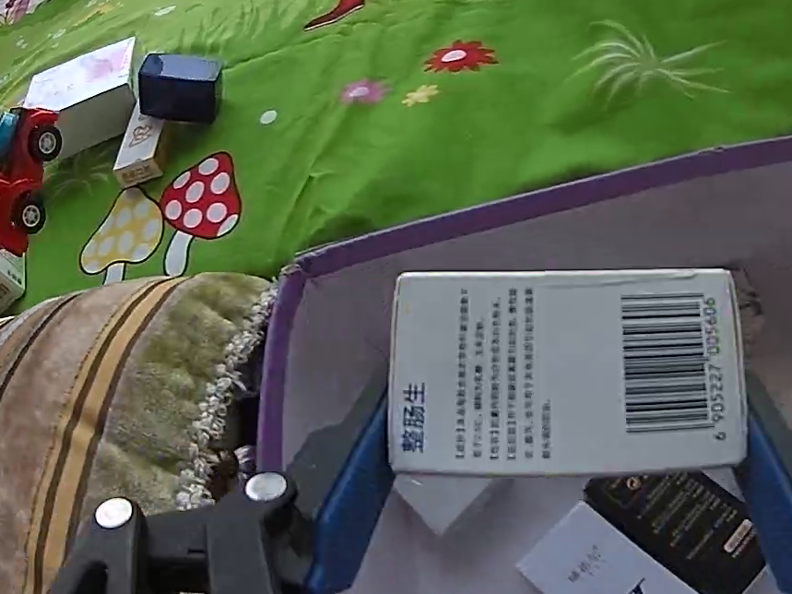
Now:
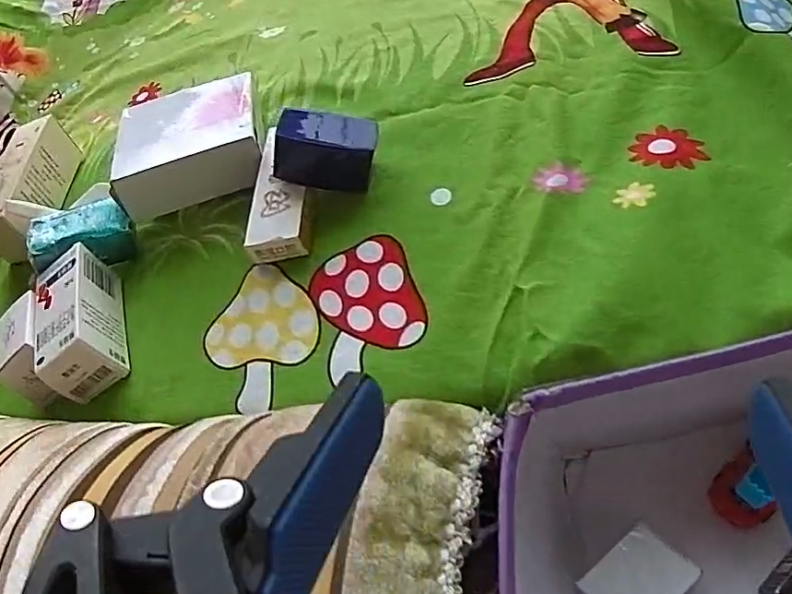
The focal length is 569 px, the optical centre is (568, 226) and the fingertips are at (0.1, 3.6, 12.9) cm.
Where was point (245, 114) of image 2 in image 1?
[125, 68]
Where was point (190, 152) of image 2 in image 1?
[76, 101]
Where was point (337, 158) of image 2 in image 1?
[184, 90]
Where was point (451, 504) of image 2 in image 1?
[224, 346]
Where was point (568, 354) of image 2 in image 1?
[339, 224]
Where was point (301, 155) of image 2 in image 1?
[158, 91]
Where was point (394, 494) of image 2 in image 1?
[175, 330]
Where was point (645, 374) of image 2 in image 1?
[397, 232]
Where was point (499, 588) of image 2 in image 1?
[259, 425]
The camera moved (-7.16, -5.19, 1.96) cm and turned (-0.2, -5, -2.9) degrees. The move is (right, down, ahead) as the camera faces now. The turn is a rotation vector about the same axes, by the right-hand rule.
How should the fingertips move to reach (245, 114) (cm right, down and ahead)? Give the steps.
Match in image 1: (125, 68)
Lens distortion: too large to triangulate
Depth ≈ 26.2 cm
Right of the camera ≈ -17.1 cm
Down from the camera ≈ -5.9 cm
From the fingertips = (right, down, depth) - fingertips = (-17.1, -5.9, 26.2) - (0.1, 3.6, 12.9) = (-17.2, -9.5, 13.3) cm
Would closing now pinch that exact spot? no
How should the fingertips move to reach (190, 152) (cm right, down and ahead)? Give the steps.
Match in image 1: (76, 101)
Lens distortion: too large to triangulate
Depth ≈ 24.0 cm
Right of the camera ≈ -19.1 cm
Down from the camera ≈ -3.7 cm
From the fingertips = (right, down, depth) - fingertips = (-19.1, -3.7, 24.0) - (0.1, 3.6, 12.9) = (-19.2, -7.3, 11.1) cm
Would closing now pinch that exact spot? no
